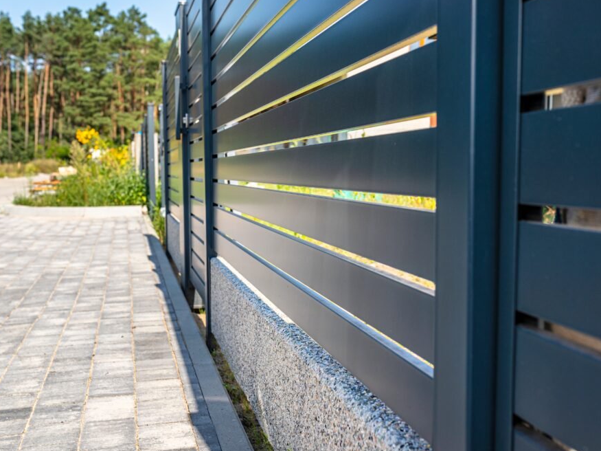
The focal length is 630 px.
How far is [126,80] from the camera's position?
5672cm

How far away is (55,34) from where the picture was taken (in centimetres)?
5826

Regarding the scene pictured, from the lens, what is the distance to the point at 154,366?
390 centimetres

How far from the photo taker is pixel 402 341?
4.77 feet

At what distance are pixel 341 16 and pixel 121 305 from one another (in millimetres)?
4334

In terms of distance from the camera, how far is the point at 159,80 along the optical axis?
53631 mm

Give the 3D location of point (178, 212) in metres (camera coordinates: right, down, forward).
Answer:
(-1.37, -0.15, 7.07)

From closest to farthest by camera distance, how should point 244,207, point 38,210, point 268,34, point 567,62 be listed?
point 567,62, point 268,34, point 244,207, point 38,210

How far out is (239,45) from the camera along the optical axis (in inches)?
133

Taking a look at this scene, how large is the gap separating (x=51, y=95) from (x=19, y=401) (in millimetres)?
61511

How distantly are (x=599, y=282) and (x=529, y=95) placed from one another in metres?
0.33

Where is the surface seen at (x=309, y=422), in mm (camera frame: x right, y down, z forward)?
(30, 655, 2084)

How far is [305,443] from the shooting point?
213 cm

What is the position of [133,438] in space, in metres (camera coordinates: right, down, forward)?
(-0.76, 0.96, 2.86)

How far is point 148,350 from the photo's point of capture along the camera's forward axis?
13.9 ft

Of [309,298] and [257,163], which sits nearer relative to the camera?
[309,298]

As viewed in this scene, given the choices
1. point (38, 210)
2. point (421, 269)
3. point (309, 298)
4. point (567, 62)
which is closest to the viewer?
point (567, 62)

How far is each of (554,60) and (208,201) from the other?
11.8 ft

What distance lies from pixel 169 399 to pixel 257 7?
6.67ft

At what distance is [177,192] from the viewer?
7.08 m

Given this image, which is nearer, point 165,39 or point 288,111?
point 288,111

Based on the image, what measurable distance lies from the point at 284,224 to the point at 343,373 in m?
0.84
